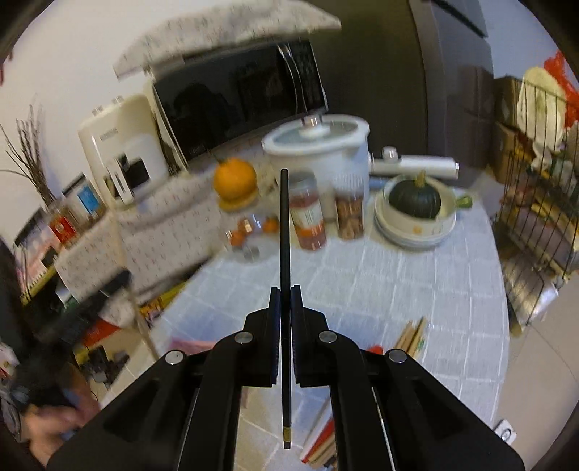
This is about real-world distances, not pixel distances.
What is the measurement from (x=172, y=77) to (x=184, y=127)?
0.443 ft

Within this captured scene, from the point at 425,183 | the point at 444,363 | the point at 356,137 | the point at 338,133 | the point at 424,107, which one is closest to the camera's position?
the point at 444,363

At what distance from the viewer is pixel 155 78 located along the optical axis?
1.150ft

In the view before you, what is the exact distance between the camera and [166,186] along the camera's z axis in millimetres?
550

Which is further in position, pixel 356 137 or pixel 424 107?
pixel 424 107

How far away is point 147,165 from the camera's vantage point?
49.8 centimetres

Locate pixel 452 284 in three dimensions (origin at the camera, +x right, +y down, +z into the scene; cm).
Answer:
(28.2, 7.5, 29.2)

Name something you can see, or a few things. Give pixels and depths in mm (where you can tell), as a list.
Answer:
- black chopstick (285, 275)
- checked tablecloth (398, 290): 323 mm
- white pot (318, 152): 367 mm
- dark squash (414, 198): 325 mm

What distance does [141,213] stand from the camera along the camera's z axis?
52.5 centimetres

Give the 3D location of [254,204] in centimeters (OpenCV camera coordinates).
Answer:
(-5.8, -6.5, 40.6)

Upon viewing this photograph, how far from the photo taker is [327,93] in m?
0.727

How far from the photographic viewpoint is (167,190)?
0.546m

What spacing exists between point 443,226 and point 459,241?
0.085 m

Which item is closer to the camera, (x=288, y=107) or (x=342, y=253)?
(x=342, y=253)

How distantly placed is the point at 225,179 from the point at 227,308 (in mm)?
230

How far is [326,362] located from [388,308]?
0.287 metres

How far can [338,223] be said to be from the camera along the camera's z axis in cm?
42.4

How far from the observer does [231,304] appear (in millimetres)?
388
